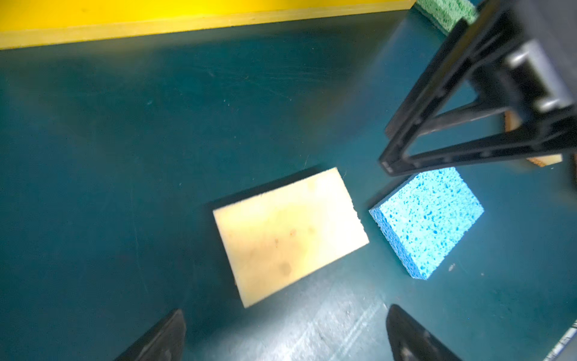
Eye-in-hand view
In which lateral direction, left or right, does the blue sponge sit relative to the gripper? Tell me briefly.
Right for the blue sponge.
how far do the fingers have to go forward to get to the blue sponge
Report lengths in centimeters. Tell me briefly.
10.9 centimeters ahead.
